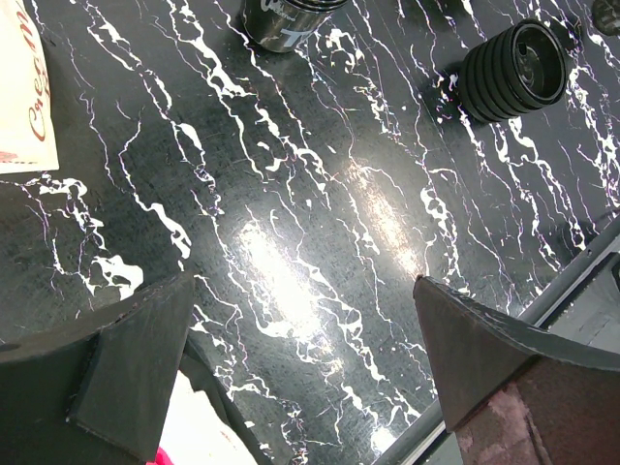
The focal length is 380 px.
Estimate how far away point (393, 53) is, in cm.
40.8
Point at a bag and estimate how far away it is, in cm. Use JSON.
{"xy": [26, 131], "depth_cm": 22.4}
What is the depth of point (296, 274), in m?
0.357
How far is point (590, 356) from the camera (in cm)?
7.3
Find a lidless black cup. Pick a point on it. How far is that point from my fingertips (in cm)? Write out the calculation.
Where the fingertips would meet: pixel (306, 285), depth ≈ 14.9 cm
Lidless black cup: pixel (513, 75), depth ≈ 36.5 cm
Ahead = object depth - fingertip depth = 36.5 - 14.9 = 21.6 cm
Right of the fingertips ≈ 20.0 cm
Down from the fingertips ≈ -17.6 cm
Distance = √(ahead² + right² + down²) = √(21.6² + 20.0² + (-17.6)²) = 34.3 cm
